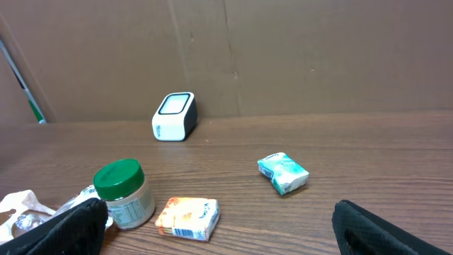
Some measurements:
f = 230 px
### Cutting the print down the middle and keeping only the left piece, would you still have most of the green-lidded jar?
yes

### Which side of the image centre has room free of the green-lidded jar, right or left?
right

